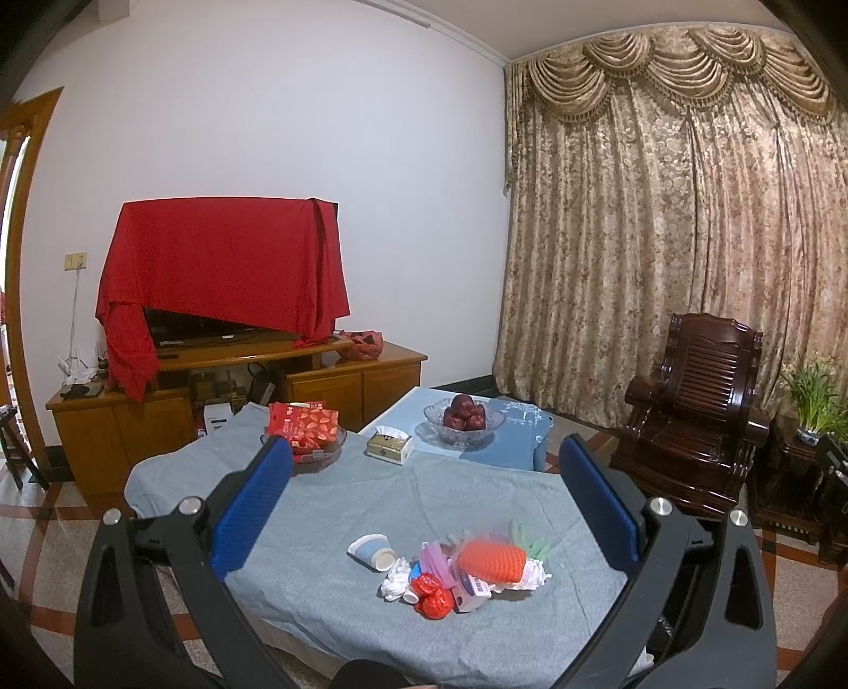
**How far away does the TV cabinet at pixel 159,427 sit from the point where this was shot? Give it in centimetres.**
101 cm

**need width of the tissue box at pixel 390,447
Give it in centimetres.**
13 cm

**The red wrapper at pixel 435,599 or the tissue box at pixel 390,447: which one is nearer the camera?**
The red wrapper

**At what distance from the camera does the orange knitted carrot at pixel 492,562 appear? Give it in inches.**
17 in

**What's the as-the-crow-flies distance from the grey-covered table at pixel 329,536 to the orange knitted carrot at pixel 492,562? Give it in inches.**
13 in

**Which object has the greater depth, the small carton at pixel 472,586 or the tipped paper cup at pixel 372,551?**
The tipped paper cup

